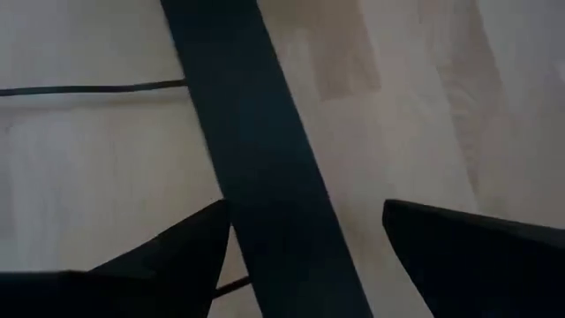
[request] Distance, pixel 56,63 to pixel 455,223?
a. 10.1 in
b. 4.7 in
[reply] a
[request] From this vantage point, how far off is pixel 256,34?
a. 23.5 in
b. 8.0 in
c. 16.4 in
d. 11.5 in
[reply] b
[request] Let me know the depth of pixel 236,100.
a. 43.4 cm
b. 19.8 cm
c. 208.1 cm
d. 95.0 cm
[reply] b
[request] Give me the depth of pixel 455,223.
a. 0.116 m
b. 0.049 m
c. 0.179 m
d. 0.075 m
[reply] d
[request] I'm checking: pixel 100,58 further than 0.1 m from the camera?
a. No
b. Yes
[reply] b
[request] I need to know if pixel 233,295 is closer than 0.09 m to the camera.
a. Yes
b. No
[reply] b
